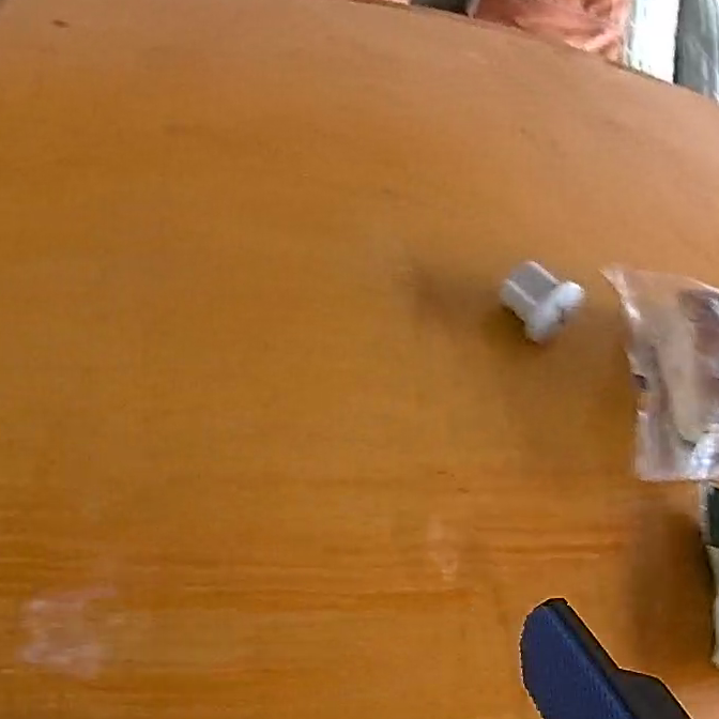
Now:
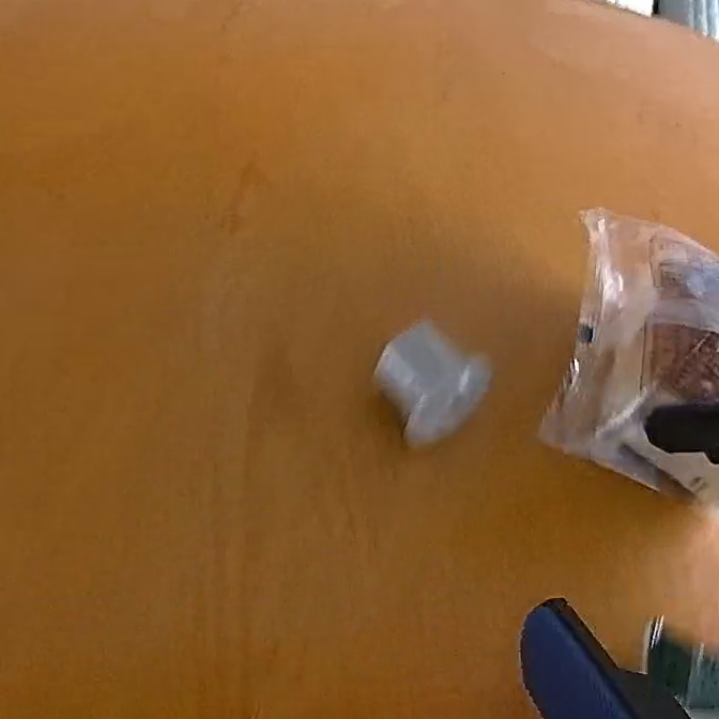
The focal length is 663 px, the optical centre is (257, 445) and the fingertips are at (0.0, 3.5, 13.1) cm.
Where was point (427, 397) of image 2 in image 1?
[540, 307]
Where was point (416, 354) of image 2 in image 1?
[528, 280]
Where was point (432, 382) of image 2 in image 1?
[542, 298]
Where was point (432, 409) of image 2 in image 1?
[545, 316]
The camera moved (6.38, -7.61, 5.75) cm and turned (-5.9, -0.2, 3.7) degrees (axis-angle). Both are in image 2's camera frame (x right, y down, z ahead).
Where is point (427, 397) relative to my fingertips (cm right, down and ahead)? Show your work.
Match in image 1: (540, 307)
Lens distortion: too large to triangulate
Depth ~ 19.2 cm
Right of the camera = (x - centre x) * depth / focal length = (427 - 257) * 19.2 / 663 = 4.9 cm
Down from the camera = (y - centre y) * depth / focal length = (397 - 445) * 19.2 / 663 = -1.4 cm
From the fingertips = (right, down, depth) - fingertips = (4.9, -1.4, 19.2) - (0.0, 3.5, 13.1) = (4.9, -4.9, 6.1) cm
Between the fingers? no
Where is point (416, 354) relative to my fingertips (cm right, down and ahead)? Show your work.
Match in image 1: (528, 280)
Lens distortion: too large to triangulate
Depth ~ 20.0 cm
Right of the camera = (x - centre x) * depth / focal length = (416 - 257) * 20.0 / 663 = 4.8 cm
Down from the camera = (y - centre y) * depth / focal length = (354 - 445) * 20.0 / 663 = -2.7 cm
From the fingertips = (right, down, depth) - fingertips = (4.8, -2.7, 20.0) - (0.0, 3.5, 13.1) = (4.8, -6.2, 6.9) cm
Between the fingers? no
